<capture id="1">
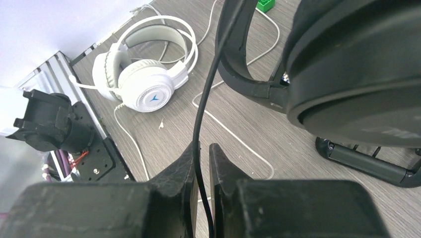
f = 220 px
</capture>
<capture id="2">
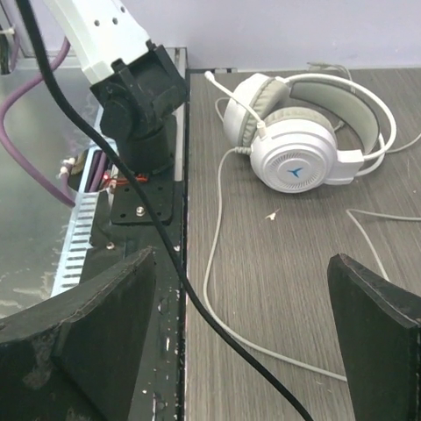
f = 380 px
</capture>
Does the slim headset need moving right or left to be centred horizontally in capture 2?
Left

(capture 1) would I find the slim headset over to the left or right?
Left

